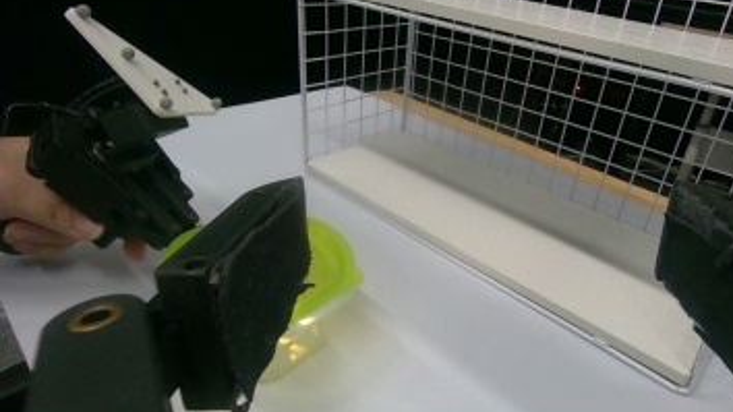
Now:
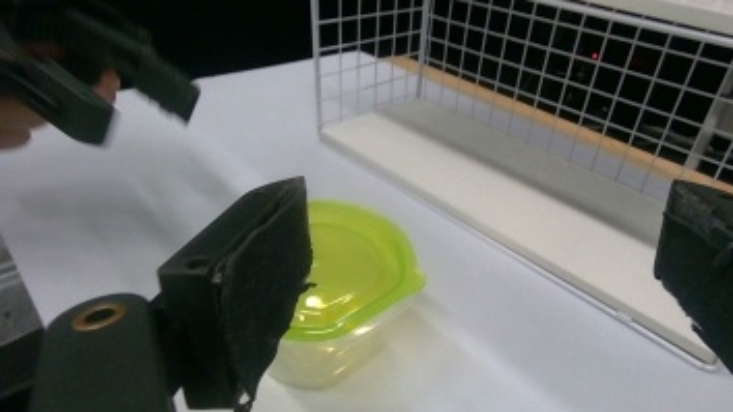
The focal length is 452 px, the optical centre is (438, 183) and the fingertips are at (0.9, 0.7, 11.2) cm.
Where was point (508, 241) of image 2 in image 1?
[487, 268]
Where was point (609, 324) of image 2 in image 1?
[585, 348]
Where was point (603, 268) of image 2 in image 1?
[582, 294]
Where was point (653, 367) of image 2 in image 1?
[629, 391]
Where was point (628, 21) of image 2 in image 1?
[597, 63]
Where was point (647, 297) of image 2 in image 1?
[624, 322]
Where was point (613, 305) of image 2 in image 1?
[590, 331]
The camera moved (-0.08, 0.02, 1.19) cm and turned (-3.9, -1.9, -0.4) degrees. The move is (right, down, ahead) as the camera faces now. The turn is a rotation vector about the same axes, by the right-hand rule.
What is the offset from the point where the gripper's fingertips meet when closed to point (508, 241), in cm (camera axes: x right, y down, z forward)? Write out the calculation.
Same point in image 1: (487, 268)
Lens distortion: small
Corrected for the turn = (487, 268) rotated by (3.9, 1.9, 0.4) degrees = (501, 237)
Parallax in x = 501 - 508 = -7 px, too small to triangulate
Depth by eye: about 35.4 cm
Right of the camera = (x - centre x) * depth / focal length = (508 - 438) * 35.4 / 452 = 5.5 cm
Down from the camera = (y - centre y) * depth / focal length = (241 - 183) * 35.4 / 452 = 4.5 cm
From the fingertips = (right, down, depth) - fingertips = (5.5, 4.5, 35.4) - (0.9, 0.7, 11.2) = (4.6, 3.8, 24.2) cm
Between the fingers? no
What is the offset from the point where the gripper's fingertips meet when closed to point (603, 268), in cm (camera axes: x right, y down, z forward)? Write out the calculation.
Same point in image 1: (582, 294)
Lens distortion: small
Corrected for the turn = (582, 294) rotated by (3.9, 1.9, 0.4) degrees = (596, 264)
Parallax in x = 596 - 603 = -7 px, too small to triangulate
Depth by eye: about 33.3 cm
Right of the camera = (x - centre x) * depth / focal length = (603 - 438) * 33.3 / 452 = 12.2 cm
Down from the camera = (y - centre y) * depth / focal length = (268 - 183) * 33.3 / 452 = 6.3 cm
From the fingertips = (right, down, depth) - fingertips = (12.2, 6.3, 33.3) - (0.9, 0.7, 11.2) = (11.3, 5.6, 22.1) cm
Between the fingers? no
